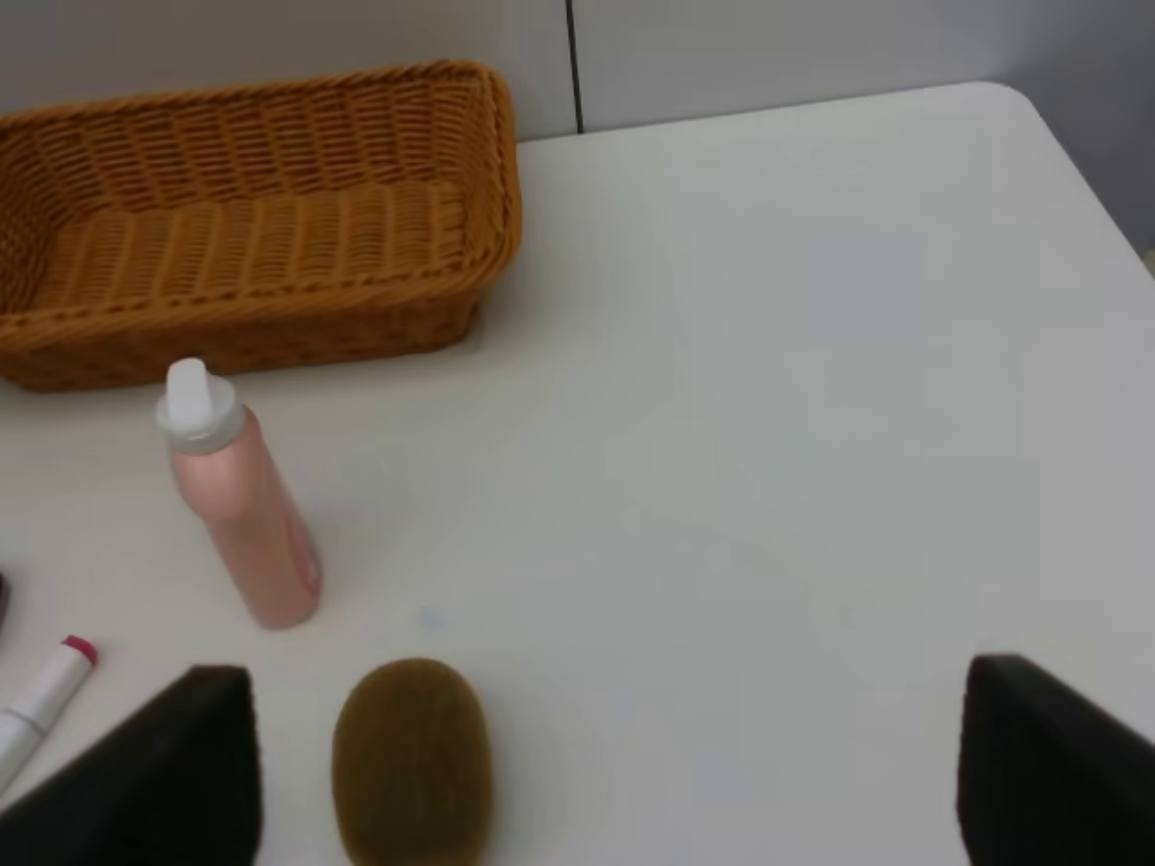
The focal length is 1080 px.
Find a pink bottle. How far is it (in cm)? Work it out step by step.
Pixel: (222, 460)
Endpoints: (195, 511), (279, 474)
Apparent span = sqrt((279 - 195)^2 + (511 - 474)^2) = 92 px
Physical span: about 3.2 cm
Depth = focal length * physical span / apparent span = 1080 * 3.2 / 92 = 37.6 cm
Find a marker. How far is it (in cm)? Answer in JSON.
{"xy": [49, 690], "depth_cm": 42.4}
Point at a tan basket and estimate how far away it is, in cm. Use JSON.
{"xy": [322, 221], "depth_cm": 62.0}
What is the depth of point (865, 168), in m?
0.613
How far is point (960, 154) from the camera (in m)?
0.614
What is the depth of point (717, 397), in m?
0.508
